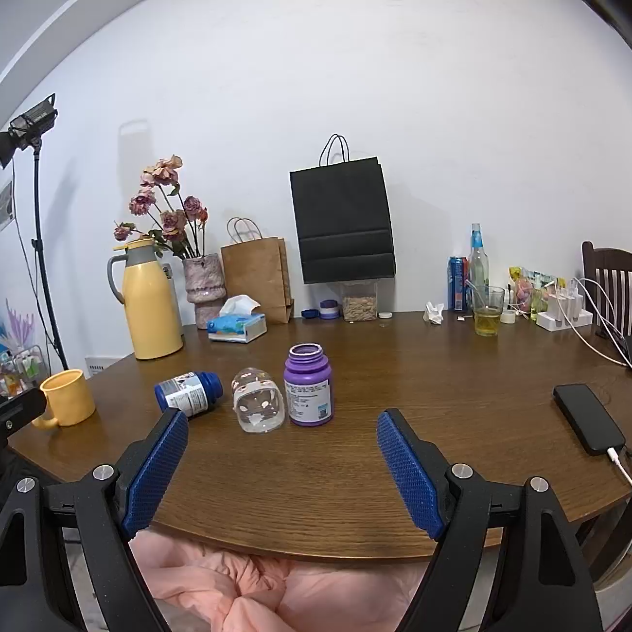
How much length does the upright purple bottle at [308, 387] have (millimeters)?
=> Around 108 millimeters.
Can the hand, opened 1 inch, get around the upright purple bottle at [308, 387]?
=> No.
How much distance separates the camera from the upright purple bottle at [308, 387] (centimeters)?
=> Around 35.9 centimeters.
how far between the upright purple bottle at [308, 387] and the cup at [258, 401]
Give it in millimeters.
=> Around 64 millimeters.
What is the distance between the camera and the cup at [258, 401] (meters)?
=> Around 0.362 meters.
